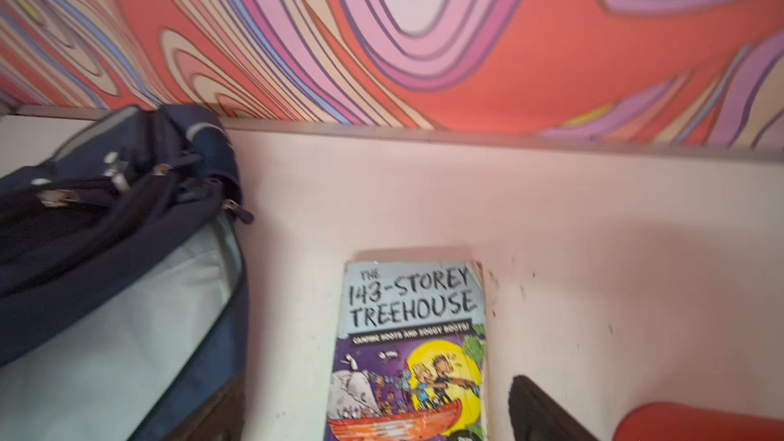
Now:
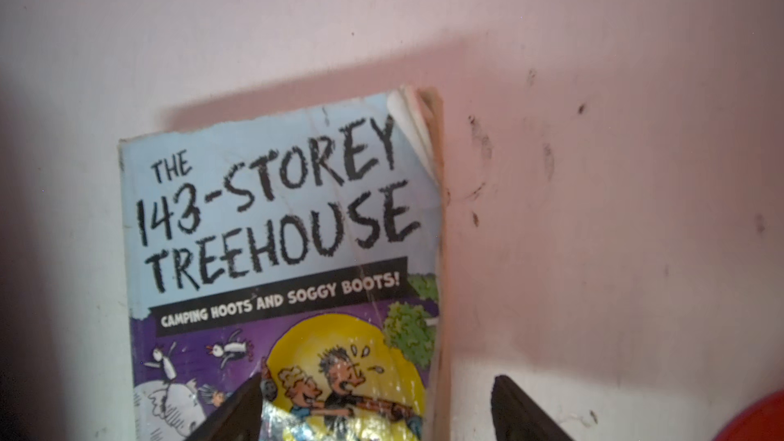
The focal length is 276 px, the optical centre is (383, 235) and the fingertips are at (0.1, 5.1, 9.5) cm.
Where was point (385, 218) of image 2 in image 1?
[463, 302]
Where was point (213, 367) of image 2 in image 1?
[379, 363]
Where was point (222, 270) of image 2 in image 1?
[389, 318]
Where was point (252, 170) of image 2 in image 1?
[408, 280]
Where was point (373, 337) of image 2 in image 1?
[457, 350]
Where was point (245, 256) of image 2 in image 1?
[400, 313]
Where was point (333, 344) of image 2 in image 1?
[439, 353]
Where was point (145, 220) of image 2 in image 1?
[353, 294]
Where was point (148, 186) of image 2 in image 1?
[357, 280]
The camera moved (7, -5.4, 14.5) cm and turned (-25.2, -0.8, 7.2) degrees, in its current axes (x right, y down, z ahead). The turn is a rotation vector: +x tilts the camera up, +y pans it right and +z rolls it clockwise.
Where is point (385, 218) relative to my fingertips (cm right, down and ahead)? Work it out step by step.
Match in image 1: (463, 302)
Lens distortion: small
With the camera's turn undone = (463, 302) rotated by (25.2, 0.8, -7.2) degrees = (467, 168)
Shift in x = 467 - 385 = 82 px
Pixels from centre = 467 - 383 = 84 px
Depth = (focal length * move right - pixels from centre * move ahead) / shift = (276 * 7 - 84 * 14.5) / 82 = (1932 - 1218) / 82 = 714 / 82 = 8.7 cm
Right of the camera = (x - centre x) * depth / focal length = (385 - 383) * 8.7 / 276 = 0.1 cm
Down from the camera = (y - centre y) * depth / focal length = (218 - 235) * 8.7 / 276 = -0.5 cm
From the fingertips = (right, down, depth) - fingertips = (0.1, -0.5, 8.7) - (0.1, 5.1, 9.5) = (0.0, -5.6, -0.8) cm
Is that point where the fingertips would close? no
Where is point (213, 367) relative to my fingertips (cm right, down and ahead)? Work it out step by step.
Match in image 1: (379, 363)
Lens distortion: small
With the camera's turn undone = (379, 363) rotated by (25.2, 0.8, -7.2) degrees = (390, 233)
Shift in x = 390 - 213 = 177 px
Pixels from centre = 390 - 383 = 7 px
Depth = (focal length * move right - pixels from centre * move ahead) / shift = (276 * 7 - 7 * 14.5) / 177 = (1932 - 101.5) / 177 = 1830.5 / 177 = 10.3 cm
Right of the camera ~ -6.3 cm
Down from the camera ~ 4.6 cm
From the fingertips = (right, down, depth) - fingertips = (-6.3, 4.6, 10.3) - (0.1, 5.1, 9.5) = (-6.4, -0.5, 0.8) cm
Is that point where the fingertips would close? no
